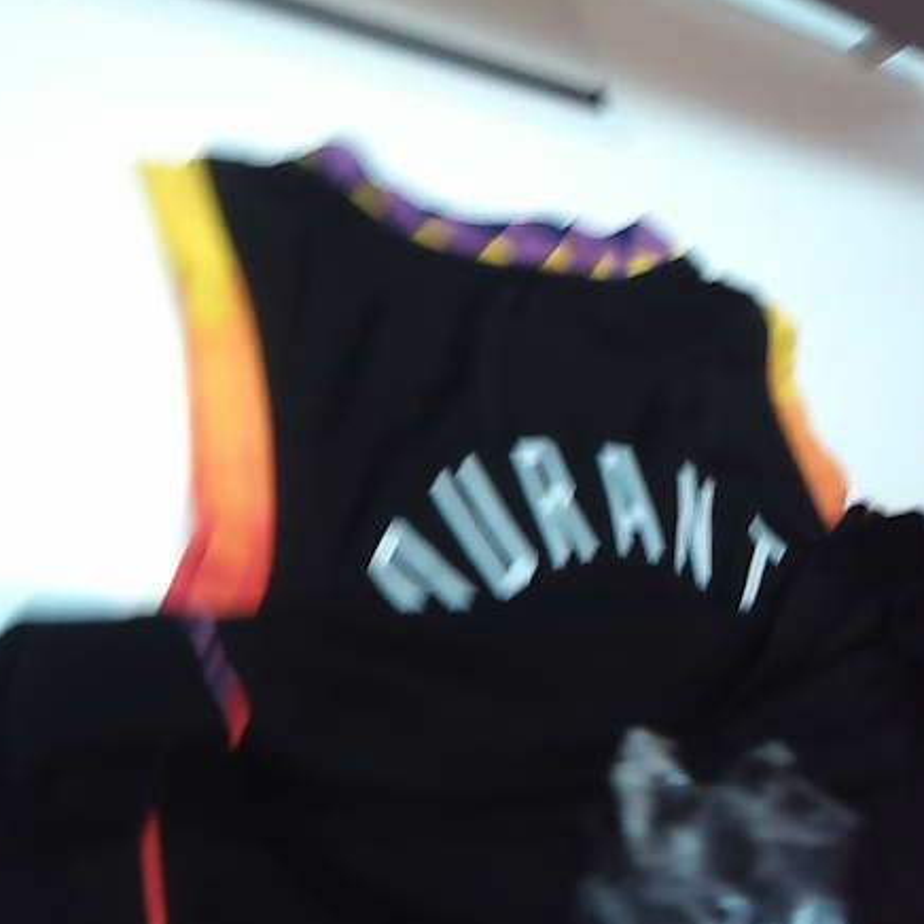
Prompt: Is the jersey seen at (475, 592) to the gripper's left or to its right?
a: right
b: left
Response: a: right

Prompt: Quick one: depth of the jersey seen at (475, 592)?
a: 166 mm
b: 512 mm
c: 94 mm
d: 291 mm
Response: d: 291 mm

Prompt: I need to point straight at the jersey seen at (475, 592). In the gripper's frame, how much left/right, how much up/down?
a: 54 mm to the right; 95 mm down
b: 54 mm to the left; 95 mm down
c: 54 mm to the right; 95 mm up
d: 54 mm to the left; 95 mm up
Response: a: 54 mm to the right; 95 mm down

